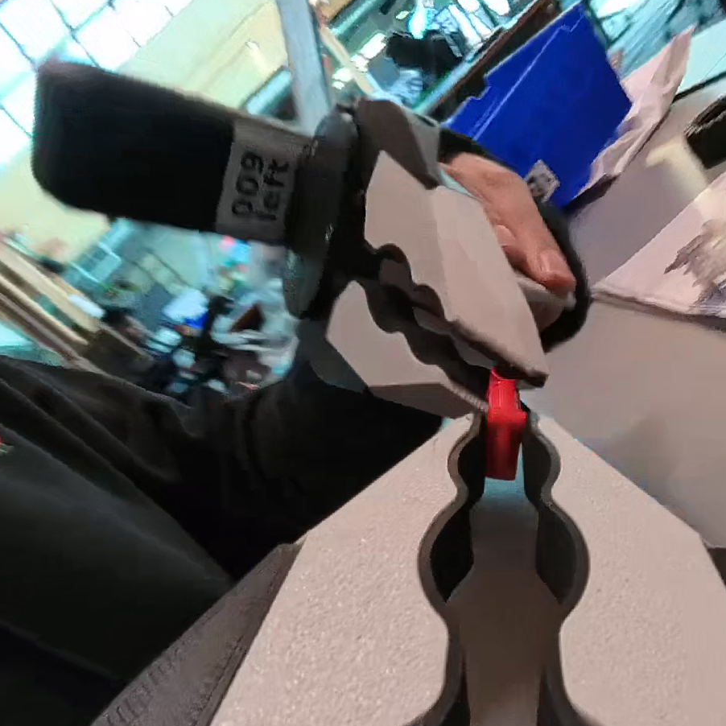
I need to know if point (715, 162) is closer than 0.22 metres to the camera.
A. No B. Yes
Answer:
A
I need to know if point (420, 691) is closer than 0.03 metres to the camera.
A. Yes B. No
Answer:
B
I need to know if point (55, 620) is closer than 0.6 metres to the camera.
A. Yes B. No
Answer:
A
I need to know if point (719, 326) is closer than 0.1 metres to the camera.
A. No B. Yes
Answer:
A
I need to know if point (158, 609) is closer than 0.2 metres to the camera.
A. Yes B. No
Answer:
B
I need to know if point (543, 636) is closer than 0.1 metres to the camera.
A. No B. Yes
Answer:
A
